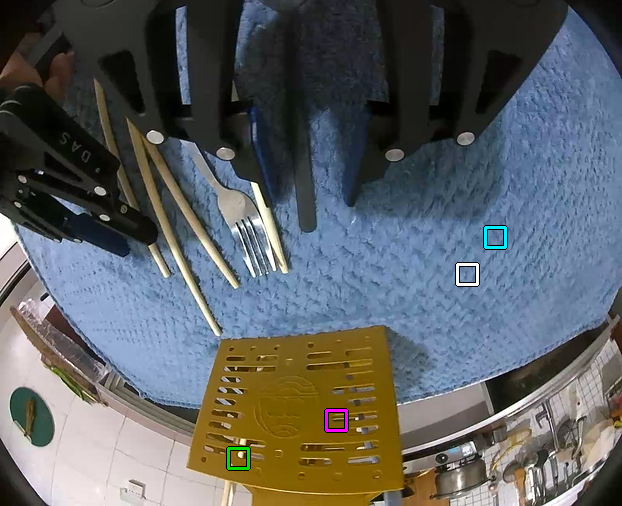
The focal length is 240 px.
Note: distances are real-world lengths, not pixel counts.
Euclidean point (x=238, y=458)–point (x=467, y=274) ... 8 in
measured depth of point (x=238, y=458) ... 5 in
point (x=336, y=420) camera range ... 5 in
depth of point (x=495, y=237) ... 5 in
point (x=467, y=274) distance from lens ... 6 in
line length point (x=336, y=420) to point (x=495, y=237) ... 7 in
